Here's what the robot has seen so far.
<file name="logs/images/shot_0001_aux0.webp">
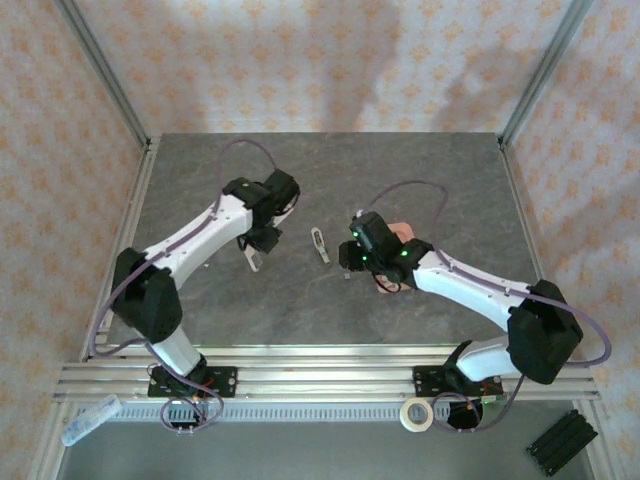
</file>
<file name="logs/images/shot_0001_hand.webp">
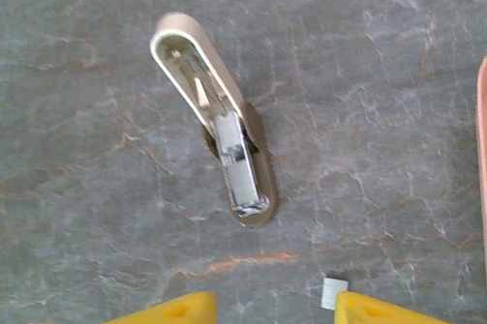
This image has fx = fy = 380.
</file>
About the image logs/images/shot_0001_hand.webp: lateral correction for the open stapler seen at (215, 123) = Left.
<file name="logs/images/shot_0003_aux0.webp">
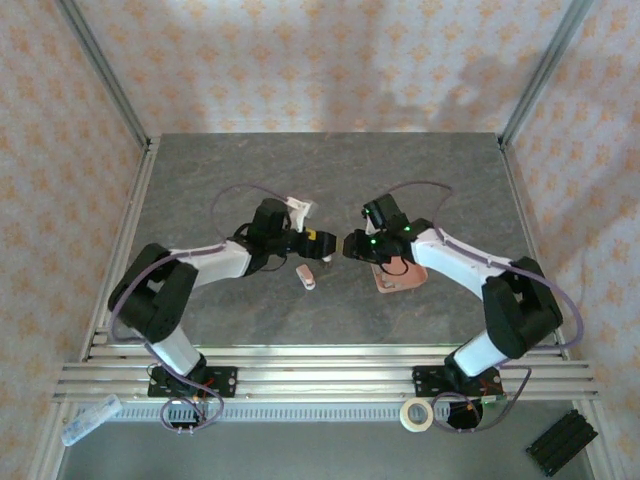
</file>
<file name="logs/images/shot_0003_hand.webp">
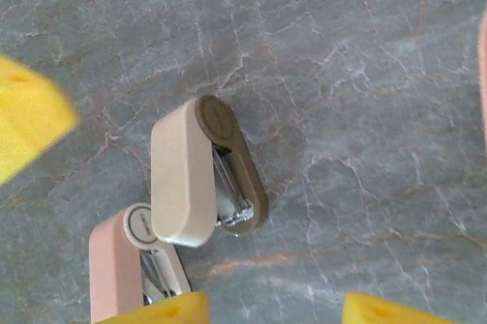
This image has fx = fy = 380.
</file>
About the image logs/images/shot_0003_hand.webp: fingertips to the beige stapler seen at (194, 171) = 33 mm left, 5 mm up and 66 mm forward.
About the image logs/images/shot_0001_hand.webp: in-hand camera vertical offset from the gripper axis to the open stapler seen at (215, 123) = 5 mm up.
